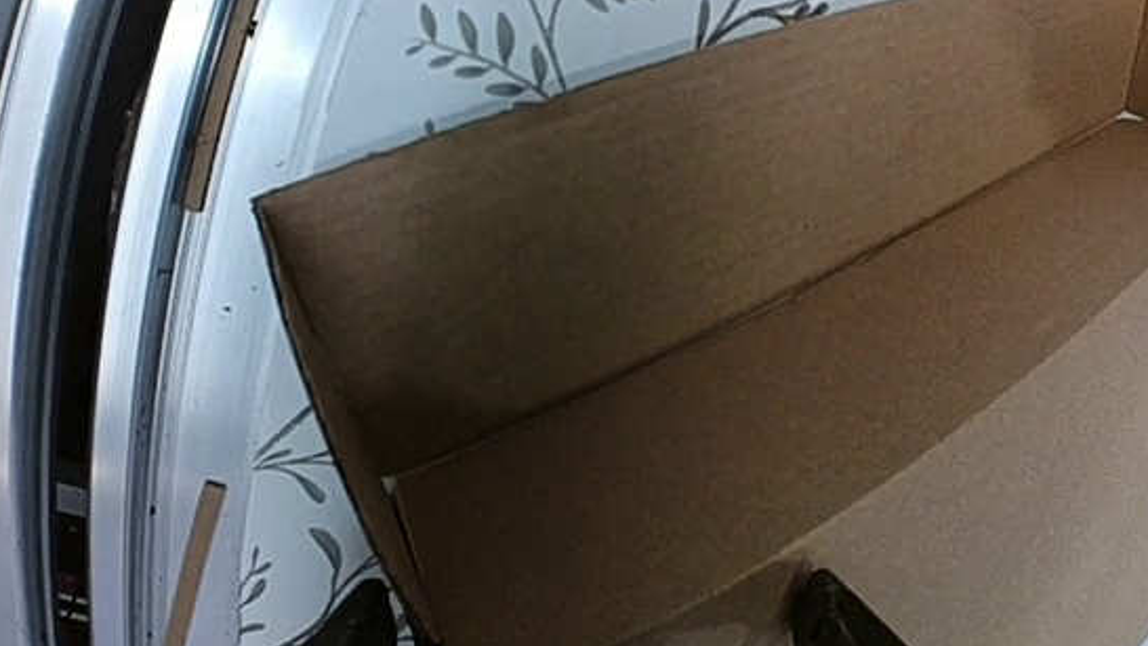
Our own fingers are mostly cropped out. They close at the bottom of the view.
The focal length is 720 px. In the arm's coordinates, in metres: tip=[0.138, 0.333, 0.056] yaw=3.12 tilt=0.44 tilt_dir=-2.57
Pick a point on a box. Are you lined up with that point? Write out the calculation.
Box: at (869, 295)
Going straight down, the gripper lands at: (594, 615)
Offset right in the picture ≈ 0.074 m
Offset up in the picture ≈ 0.032 m
Picture right, in the arm's axes = (cos(yaw), sin(yaw)) = (cos(3.12), sin(3.12)) = (-1.000, 0.022)
Picture up, in the arm's axes = (-sin(yaw), cos(yaw)) = (-0.022, -1.000)
Move = offset right * picture right + offset up * picture up = 0.074 * (-1.000, 0.022) + 0.032 * (-0.022, -1.000) = (-0.075, -0.030) m
New position = tip + move = (0.138, 0.333) + (-0.075, -0.030) = (0.063, 0.303) m
Distance to move = sqrt((-0.075)^2 + (-0.030)^2) = 0.081 m
Lined up (within 0.02 m)? 0.081 >= 0.02, so no
